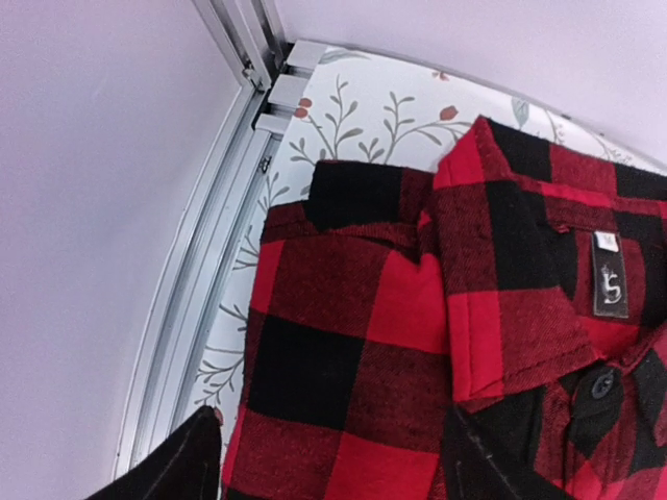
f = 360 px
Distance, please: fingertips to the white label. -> The distance from the fingertips to the white label is 0.130 metres.
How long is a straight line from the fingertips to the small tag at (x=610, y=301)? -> From the fingertips, the distance to the small tag at (x=610, y=301) comes to 0.114 metres.
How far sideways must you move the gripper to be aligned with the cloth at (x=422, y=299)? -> To be in line with the cloth at (x=422, y=299), the fingertips should slide 0.031 metres right.
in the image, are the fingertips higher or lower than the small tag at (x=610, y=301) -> The fingertips are lower in the image.
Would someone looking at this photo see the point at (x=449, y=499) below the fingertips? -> Yes.
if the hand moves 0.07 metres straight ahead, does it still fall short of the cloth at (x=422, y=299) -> No.
